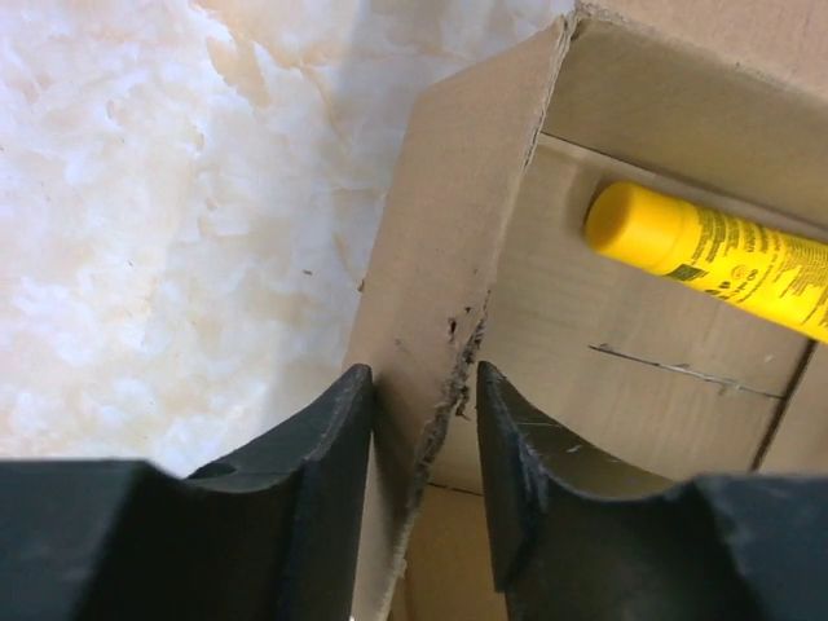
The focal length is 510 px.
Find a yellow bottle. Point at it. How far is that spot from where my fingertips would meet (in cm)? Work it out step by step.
Where the fingertips would meet: pixel (423, 376), depth ≈ 14.9 cm
Yellow bottle: pixel (757, 268), depth ≈ 19.5 cm
Ahead = object depth − fingertip depth = 19.5 − 14.9 = 4.6 cm
Right of the fingertips ≈ 13.0 cm
Down from the fingertips ≈ -3.6 cm
Straight-line distance = √(ahead² + right² + down²) = √(4.6² + 13.0² + (-3.6)²) = 14.3 cm
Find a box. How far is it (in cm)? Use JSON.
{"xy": [694, 100], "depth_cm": 13.1}
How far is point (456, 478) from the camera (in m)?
0.228
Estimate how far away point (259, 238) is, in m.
0.200
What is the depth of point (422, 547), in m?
0.188
